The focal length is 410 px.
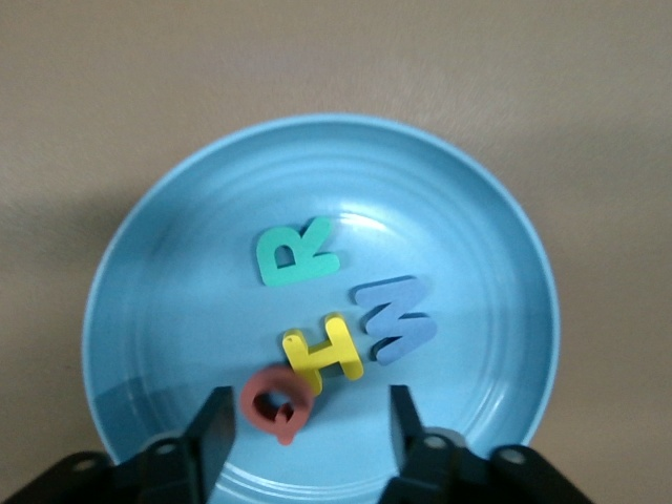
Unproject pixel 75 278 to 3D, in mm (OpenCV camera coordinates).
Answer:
(-116, 11, 177)

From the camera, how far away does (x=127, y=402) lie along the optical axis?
17.0 cm

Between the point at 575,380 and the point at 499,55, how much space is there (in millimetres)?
167

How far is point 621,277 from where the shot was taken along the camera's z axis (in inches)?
8.02

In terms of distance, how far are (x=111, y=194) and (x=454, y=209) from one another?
5.83 inches

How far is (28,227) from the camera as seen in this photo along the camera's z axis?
0.17 m

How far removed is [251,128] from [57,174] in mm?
89

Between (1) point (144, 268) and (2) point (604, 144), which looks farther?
(2) point (604, 144)

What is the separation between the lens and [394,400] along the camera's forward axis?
142mm

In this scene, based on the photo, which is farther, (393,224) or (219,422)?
(393,224)

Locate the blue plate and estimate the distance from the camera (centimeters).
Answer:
(190, 273), 17.3 centimeters

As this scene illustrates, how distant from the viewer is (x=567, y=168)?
0.19m

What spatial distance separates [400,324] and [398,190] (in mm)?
61

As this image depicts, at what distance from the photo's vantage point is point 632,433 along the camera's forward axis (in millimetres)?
219

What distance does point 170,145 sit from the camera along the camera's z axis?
0.566ft

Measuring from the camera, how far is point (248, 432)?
188mm

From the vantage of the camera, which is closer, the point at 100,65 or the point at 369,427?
the point at 100,65

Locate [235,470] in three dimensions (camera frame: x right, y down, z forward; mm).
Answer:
(-48, 102, 189)
